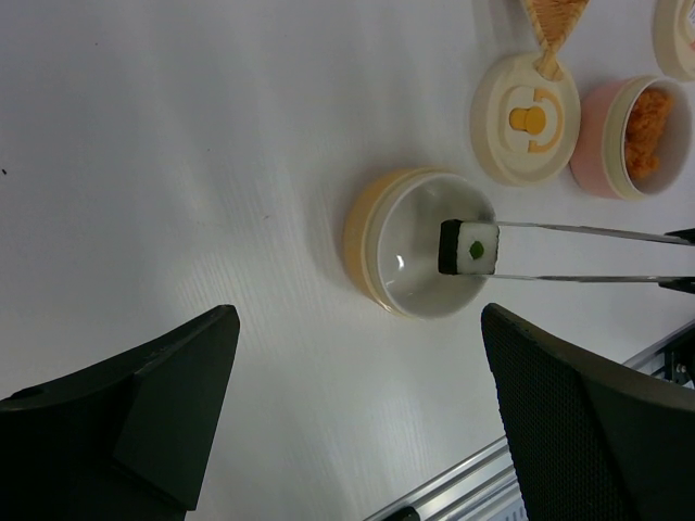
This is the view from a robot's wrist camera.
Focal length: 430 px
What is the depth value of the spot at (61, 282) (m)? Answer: 0.256
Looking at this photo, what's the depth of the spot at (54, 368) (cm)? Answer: 26.2
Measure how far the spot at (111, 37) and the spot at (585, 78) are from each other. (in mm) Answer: 410
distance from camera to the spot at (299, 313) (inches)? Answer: 12.9
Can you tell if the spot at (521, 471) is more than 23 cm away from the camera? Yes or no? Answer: no
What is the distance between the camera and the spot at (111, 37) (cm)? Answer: 24.5
